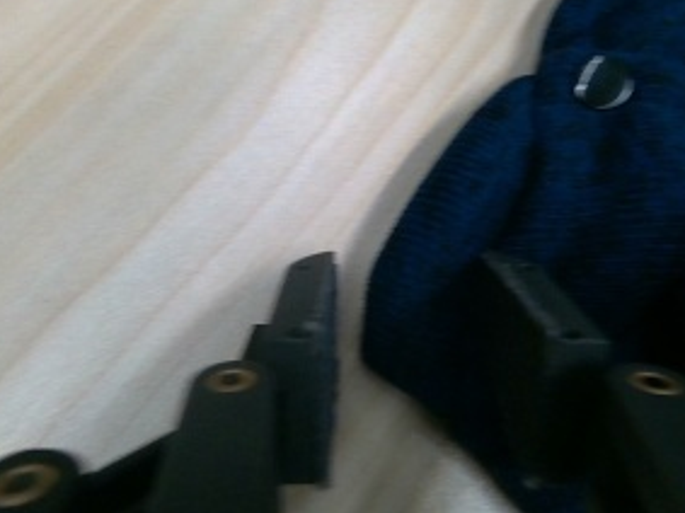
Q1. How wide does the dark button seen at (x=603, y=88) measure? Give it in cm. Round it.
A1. 1 cm

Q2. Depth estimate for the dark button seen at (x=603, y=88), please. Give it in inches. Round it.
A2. 4 in

